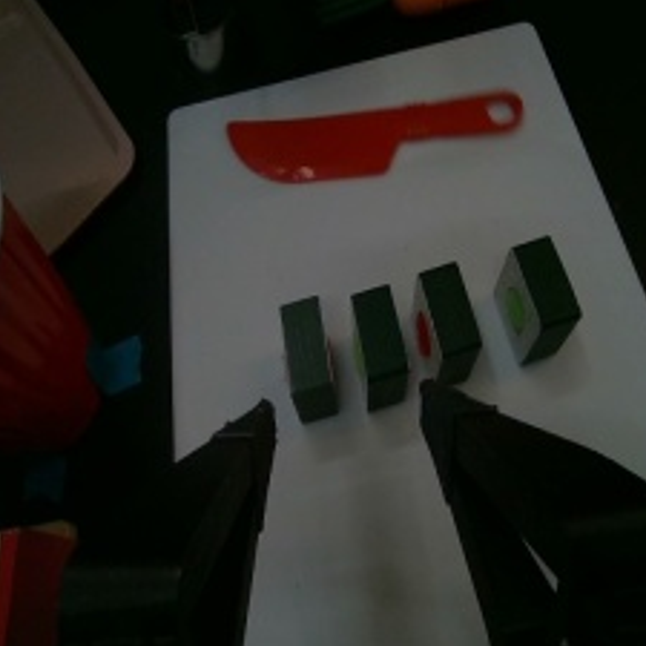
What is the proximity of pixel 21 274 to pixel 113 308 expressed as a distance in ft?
0.27

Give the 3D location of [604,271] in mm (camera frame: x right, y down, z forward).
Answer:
(144, -20, 221)

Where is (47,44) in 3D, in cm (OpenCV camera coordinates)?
(-19.6, -14.8, 32.5)

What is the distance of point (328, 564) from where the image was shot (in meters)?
0.19

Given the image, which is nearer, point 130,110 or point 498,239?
point 498,239

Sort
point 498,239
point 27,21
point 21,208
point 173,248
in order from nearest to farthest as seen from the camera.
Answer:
point 498,239
point 173,248
point 21,208
point 27,21

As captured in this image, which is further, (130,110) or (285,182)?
(130,110)

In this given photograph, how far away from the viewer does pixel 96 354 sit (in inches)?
8.96

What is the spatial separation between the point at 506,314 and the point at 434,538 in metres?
0.09

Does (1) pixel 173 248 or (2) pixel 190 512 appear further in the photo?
(1) pixel 173 248

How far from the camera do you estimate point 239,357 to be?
0.753 ft

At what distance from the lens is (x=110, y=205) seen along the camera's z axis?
0.28 m

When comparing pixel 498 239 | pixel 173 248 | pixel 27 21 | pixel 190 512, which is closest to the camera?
pixel 190 512

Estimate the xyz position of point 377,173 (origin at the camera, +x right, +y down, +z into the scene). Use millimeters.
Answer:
(31, -64, 255)

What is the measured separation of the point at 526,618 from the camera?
9.8 centimetres

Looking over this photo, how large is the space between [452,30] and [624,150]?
0.12 m

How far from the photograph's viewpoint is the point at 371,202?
0.25m

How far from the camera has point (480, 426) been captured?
0.348 ft

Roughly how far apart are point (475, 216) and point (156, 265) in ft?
0.59

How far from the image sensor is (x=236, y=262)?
24.8 centimetres

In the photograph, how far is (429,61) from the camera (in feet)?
0.91

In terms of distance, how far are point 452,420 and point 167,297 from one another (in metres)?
0.18

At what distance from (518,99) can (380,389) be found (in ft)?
0.55
